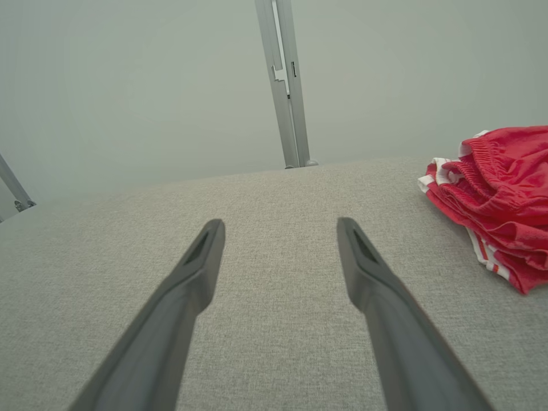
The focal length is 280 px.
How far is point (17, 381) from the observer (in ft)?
0.718

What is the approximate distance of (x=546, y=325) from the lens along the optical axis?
7.29 inches

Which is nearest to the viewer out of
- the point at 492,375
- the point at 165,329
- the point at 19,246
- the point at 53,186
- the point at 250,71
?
the point at 165,329

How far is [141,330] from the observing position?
6.5 cm

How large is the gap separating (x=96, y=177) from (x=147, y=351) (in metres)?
0.948

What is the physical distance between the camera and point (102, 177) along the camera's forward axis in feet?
2.764

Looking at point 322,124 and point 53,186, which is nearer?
point 322,124

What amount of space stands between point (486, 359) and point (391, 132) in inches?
20.93

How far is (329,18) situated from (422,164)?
0.346m

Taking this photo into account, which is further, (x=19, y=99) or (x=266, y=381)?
(x=19, y=99)

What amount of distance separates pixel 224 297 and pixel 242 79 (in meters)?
0.512

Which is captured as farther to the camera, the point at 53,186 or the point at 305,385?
the point at 53,186

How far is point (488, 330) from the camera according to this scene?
19.0 cm

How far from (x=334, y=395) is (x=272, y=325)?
0.064 meters

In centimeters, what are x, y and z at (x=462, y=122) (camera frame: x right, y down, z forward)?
(38.9, -17.2, 58.0)

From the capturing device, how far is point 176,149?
74.1cm

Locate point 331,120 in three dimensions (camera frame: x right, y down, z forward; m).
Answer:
(0.130, -0.193, 0.636)

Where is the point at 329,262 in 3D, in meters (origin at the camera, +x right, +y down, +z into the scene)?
(0.051, 0.053, 0.262)

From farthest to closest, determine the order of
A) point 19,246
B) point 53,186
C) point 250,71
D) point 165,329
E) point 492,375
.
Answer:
point 53,186 > point 250,71 > point 19,246 > point 492,375 > point 165,329

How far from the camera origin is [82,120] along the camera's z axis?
2.444 feet

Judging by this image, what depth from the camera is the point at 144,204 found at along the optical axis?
44.5 centimetres

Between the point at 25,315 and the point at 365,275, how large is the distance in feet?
1.166

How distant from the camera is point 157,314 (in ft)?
0.228
